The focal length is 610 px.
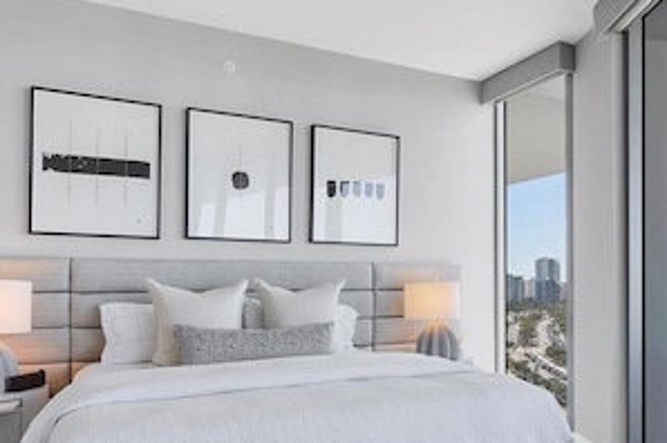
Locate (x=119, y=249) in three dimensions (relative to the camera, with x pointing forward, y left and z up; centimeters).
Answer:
(376, 122, -18)

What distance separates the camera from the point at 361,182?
14.3ft

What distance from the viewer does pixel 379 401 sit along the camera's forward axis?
212 cm

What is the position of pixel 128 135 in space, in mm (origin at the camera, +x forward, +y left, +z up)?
(3803, 1167, 484)

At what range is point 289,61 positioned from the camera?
427 cm

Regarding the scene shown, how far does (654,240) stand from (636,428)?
43.2 inches

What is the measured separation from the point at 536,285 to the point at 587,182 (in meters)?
0.98

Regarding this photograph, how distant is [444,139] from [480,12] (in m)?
1.18

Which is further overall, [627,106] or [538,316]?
[538,316]

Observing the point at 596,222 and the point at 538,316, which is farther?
the point at 538,316

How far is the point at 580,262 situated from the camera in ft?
12.5

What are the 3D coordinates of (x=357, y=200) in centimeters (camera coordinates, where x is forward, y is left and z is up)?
(434, -19, 13)

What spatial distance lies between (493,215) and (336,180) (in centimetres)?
136

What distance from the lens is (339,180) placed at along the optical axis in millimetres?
4305

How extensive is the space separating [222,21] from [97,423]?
282cm

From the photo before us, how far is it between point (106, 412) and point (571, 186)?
3.17 meters

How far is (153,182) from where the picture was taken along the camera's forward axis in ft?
12.6

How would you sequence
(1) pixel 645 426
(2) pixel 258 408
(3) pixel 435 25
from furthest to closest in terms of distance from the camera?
(3) pixel 435 25 → (1) pixel 645 426 → (2) pixel 258 408

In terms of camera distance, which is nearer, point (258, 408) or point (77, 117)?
point (258, 408)

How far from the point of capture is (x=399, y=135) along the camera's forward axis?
455cm

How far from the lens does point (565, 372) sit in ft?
13.3

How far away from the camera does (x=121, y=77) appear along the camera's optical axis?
384 cm

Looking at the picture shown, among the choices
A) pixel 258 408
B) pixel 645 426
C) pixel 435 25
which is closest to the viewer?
pixel 258 408
